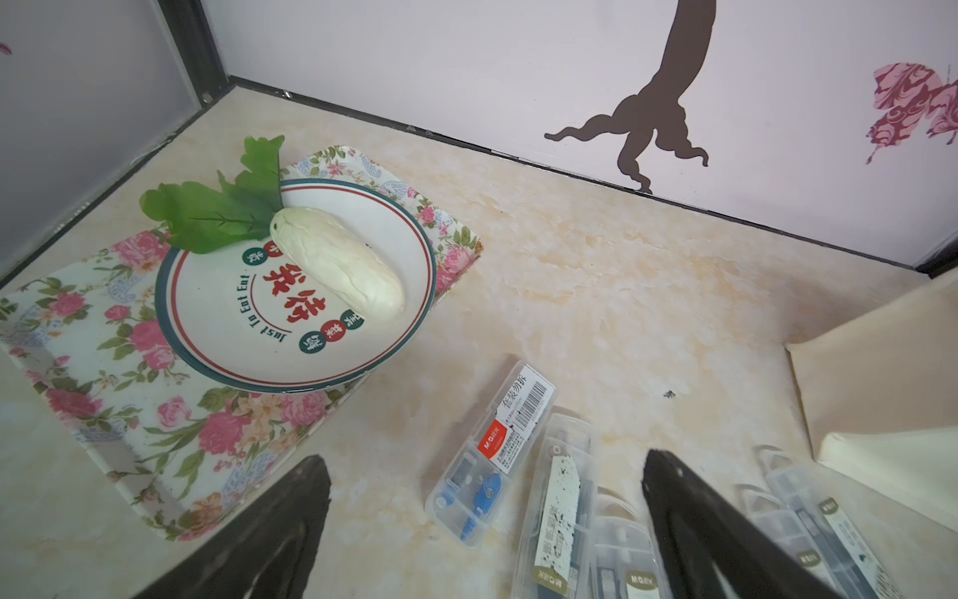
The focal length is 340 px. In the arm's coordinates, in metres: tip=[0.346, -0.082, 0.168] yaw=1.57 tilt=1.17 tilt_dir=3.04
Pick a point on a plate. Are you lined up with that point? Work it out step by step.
Plate: at (254, 323)
Where the gripper would land if it went straight down: (427, 536)
Gap right in the picture ≈ -0.143 m
Gap up in the picture ≈ 0.120 m
Picture right, in the arm's axes = (cos(yaw), sin(yaw)) = (cos(1.57), sin(1.57)) = (0.001, 1.000)
Picture up, in the arm's axes = (-sin(yaw), cos(yaw)) = (-1.000, 0.001)
Move = gap right × picture right + gap up × picture up = -0.143 × (0.001, 1.000) + 0.120 × (-1.000, 0.001) = (-0.120, -0.143) m
Goal = tip + move = (0.346, -0.082) + (-0.120, -0.143) = (0.226, -0.225) m
Distance to move = √((-0.120)² + (-0.143)²) = 0.187 m
Lined up (within 0.02 m)? 0.187 ≥ 0.02, so no
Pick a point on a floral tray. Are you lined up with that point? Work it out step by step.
Floral tray: at (184, 440)
Where the gripper would land if it went straight down: (427, 536)
Gap right in the picture ≈ -0.156 m
Gap up in the picture ≈ 0.044 m
Picture right, in the arm's axes = (cos(yaw), sin(yaw)) = (cos(1.57), sin(1.57)) = (0.001, 1.000)
Picture up, in the arm's axes = (-sin(yaw), cos(yaw)) = (-1.000, 0.001)
Move = gap right × picture right + gap up × picture up = -0.156 × (0.001, 1.000) + 0.044 × (-1.000, 0.001) = (-0.044, -0.156) m
Goal = tip + move = (0.346, -0.082) + (-0.044, -0.156) = (0.302, -0.238) m
Distance to move = √((-0.044)² + (-0.156)²) = 0.162 m
Lined up (within 0.02 m)? 0.162 ≥ 0.02, so no
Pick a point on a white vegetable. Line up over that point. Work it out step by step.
White vegetable: at (311, 235)
Where the gripper would land if it went straight down: (427, 536)
Gap right in the picture ≈ -0.111 m
Gap up in the picture ≈ 0.169 m
Picture right, in the arm's axes = (cos(yaw), sin(yaw)) = (cos(1.57), sin(1.57)) = (0.001, 1.000)
Picture up, in the arm's axes = (-sin(yaw), cos(yaw)) = (-1.000, 0.001)
Move = gap right × picture right + gap up × picture up = -0.111 × (0.001, 1.000) + 0.169 × (-1.000, 0.001) = (-0.169, -0.111) m
Goal = tip + move = (0.346, -0.082) + (-0.169, -0.111) = (0.177, -0.193) m
Distance to move = √((-0.169)² + (-0.111)²) = 0.202 m
Lined up before moving (within 0.02 m)? 0.202 ≥ 0.02, so no
